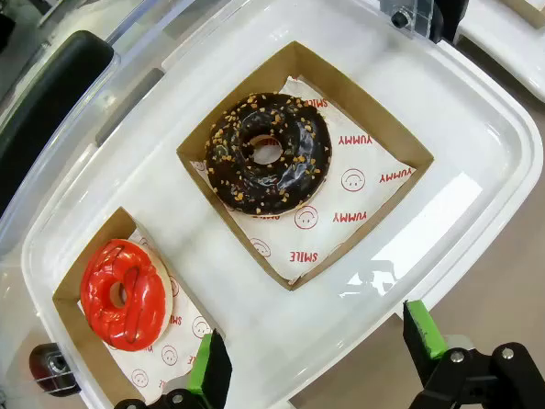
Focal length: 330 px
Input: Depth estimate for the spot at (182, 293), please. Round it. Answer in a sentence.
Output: The distance from the camera to the spot at (182, 293) is 0.26 m.
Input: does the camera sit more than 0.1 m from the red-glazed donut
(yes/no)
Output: Yes.
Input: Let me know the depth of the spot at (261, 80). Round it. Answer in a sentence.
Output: As far as I can tell, the spot at (261, 80) is 0.25 m from the camera.
